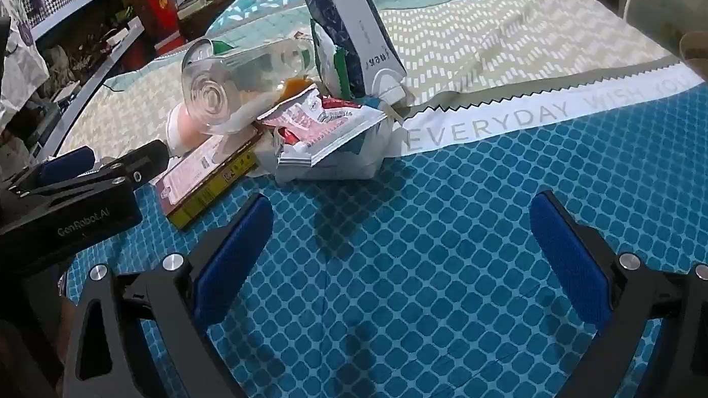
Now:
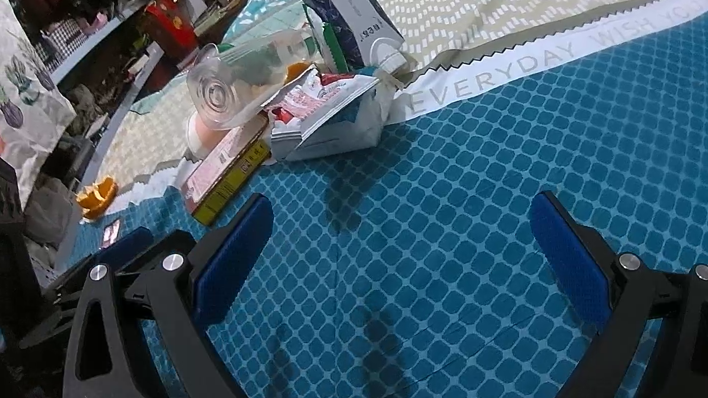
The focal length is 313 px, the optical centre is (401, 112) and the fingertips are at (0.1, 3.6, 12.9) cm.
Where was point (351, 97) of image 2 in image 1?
[358, 129]
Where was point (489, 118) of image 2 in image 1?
[484, 166]
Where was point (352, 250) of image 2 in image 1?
[343, 279]
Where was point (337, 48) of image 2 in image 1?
[344, 74]
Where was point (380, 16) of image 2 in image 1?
[387, 46]
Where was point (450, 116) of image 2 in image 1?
[446, 159]
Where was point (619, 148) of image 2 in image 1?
[601, 209]
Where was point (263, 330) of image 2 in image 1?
[241, 349]
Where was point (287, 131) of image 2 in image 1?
[297, 157]
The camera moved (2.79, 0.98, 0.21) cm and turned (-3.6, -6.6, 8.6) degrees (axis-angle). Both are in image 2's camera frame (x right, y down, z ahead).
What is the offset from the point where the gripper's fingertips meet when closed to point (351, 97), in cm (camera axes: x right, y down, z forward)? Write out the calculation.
Match in image 1: (358, 129)
Lens distortion: small
Corrected for the turn = (358, 129) rotated by (3.6, 6.6, -8.6) degrees = (396, 113)
Parallax in x = 396 − 351 = 45 px
Pixels from centre = 396 − 401 = -5 px
Depth = (focal length × move right − pixels from centre × move ahead) / parallax = (313 × 2.79 − (-5) × 0.21) / 45 = (873.27 − (-1.05)) / 45 = 874.32 / 45 = 19.4 cm
Right of the camera = (x − centre x) × depth / focal length = (351 − 401) × 19.4 / 313 = -3.1 cm
Down from the camera = (y − centre y) × depth / focal length = (97 − 112) × 19.4 / 313 = -0.9 cm
Offset = (right, down, depth) − fingertips = (-3.1, -0.9, 19.4) − (0.1, 3.6, 12.9) = (-3.2, -4.5, 6.5) cm
If I closed now, would that point be between the fingertips? no
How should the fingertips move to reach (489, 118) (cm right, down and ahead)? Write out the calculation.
Match in image 1: (484, 166)
Lens distortion: small
Corrected for the turn = (484, 166) rotated by (3.6, 6.6, -8.6) degrees = (529, 132)
Parallax in x = 529 − 489 = 40 px
Pixels from centre = 529 − 401 = 128 px
Depth = (focal length × move right − pixels from centre × move ahead) / parallax = (313 × 2.79 − 128 × 0.21) / 40 = (873.27 − 26.88) / 40 = 846.39 / 40 = 21.2 cm
Right of the camera ≈ 6.1 cm
Down from the camera ≈ 0.4 cm
Offset = (right, down, depth) − fingertips = (6.1, 0.4, 21.2) − (0.1, 3.6, 12.9) = (6.0, -3.2, 8.3) cm
If I closed now, would that point be between the fingertips? no
